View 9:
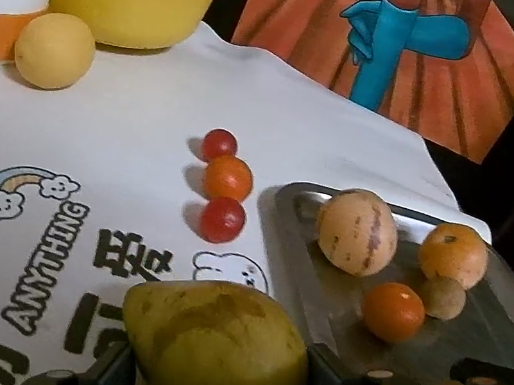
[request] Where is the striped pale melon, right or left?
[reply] right
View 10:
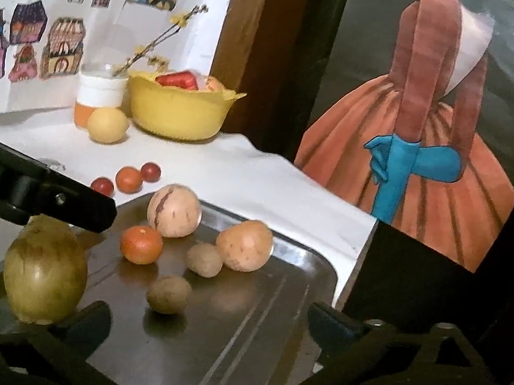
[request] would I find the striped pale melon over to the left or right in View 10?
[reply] left
